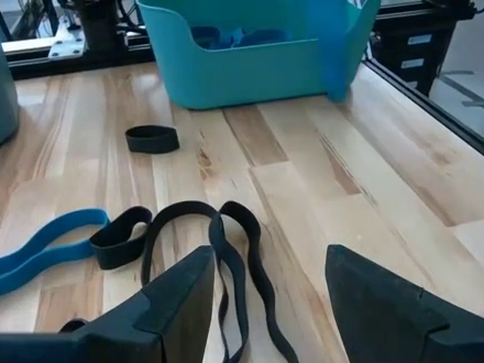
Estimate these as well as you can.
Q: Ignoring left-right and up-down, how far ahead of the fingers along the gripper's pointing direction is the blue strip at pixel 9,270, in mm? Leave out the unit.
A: 129
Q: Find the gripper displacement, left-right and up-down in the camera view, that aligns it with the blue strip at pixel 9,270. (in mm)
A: left 182 / down 81
